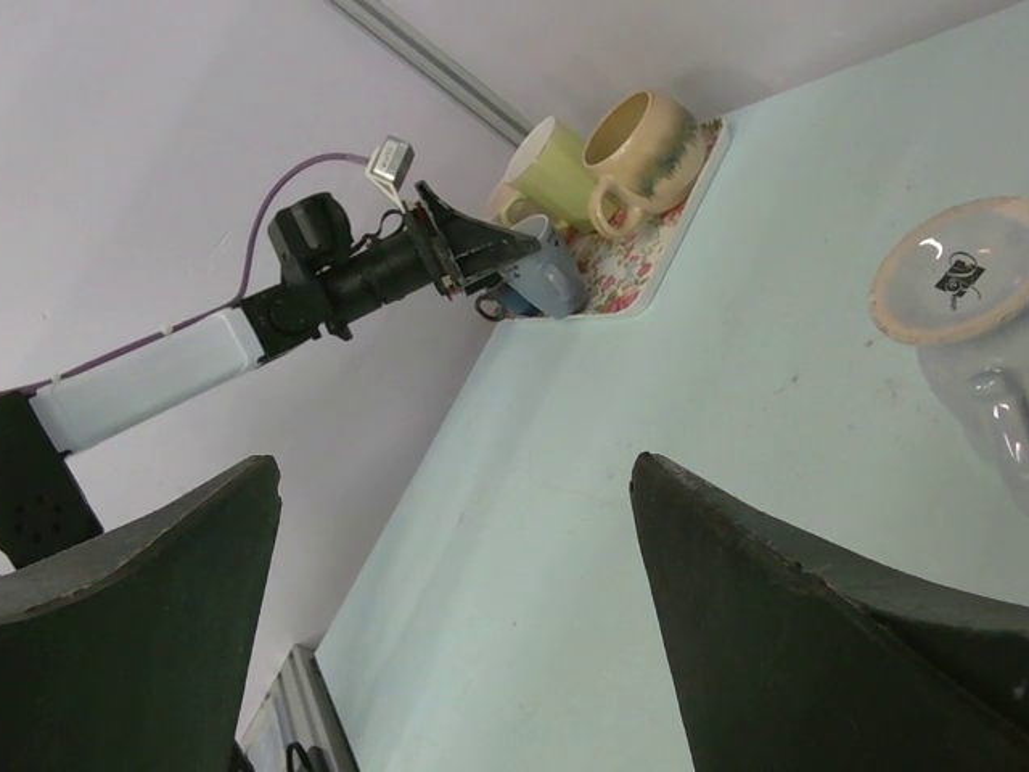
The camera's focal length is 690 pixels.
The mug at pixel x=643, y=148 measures 0.10 m across.
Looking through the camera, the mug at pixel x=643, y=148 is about 0.59 m away.
